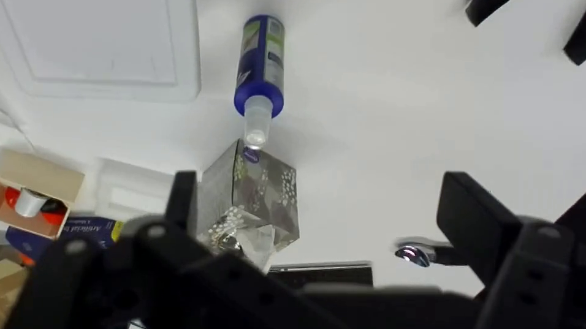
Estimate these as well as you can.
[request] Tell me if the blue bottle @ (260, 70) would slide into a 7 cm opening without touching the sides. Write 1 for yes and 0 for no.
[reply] 1
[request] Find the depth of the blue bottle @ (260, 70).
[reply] About 449 mm
